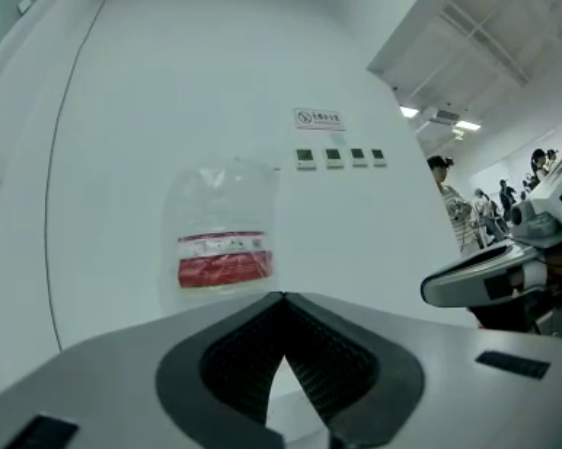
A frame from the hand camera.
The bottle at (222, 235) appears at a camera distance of 44 cm.
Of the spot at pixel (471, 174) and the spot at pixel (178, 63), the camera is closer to the spot at pixel (178, 63).
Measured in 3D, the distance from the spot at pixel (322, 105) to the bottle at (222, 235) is 88 cm.
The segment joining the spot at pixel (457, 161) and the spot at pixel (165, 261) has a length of 831 cm.
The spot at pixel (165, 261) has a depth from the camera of 45 cm.
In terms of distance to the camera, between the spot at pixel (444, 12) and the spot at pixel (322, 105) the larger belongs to the spot at pixel (444, 12).
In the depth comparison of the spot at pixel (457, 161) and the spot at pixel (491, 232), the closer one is the spot at pixel (491, 232).
